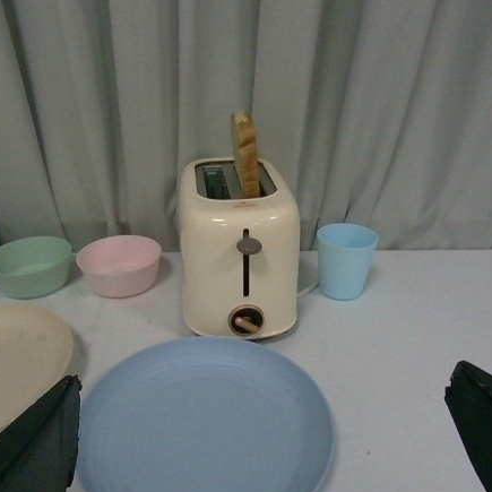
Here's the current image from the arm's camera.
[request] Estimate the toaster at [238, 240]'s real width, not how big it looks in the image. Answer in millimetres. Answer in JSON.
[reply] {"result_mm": 127}
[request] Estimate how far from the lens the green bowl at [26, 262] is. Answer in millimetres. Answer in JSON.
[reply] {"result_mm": 681}
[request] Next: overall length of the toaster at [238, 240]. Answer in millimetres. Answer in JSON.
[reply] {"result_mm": 179}
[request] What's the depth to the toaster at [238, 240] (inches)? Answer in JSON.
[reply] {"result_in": 17.9}
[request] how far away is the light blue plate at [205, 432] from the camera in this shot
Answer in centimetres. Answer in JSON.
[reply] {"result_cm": 40.8}
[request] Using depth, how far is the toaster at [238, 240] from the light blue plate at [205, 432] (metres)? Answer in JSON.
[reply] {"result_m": 0.187}
